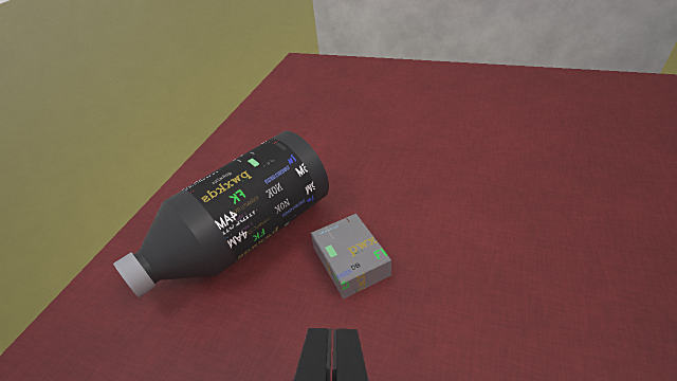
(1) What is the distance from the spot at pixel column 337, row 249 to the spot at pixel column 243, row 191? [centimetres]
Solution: About 8.2 cm.
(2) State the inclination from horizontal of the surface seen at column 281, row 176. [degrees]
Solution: About 43 degrees.
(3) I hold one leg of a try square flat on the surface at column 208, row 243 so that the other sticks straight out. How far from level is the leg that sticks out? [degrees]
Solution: About 26 degrees.
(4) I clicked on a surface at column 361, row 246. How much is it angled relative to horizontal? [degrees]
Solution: About 0 degrees.
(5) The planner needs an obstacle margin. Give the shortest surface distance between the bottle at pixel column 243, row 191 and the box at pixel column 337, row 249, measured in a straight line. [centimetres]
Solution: About 2.2 cm.
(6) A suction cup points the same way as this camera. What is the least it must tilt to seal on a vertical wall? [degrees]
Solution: About 43 degrees.
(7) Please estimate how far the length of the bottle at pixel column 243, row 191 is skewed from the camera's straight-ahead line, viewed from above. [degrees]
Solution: About 50 degrees.
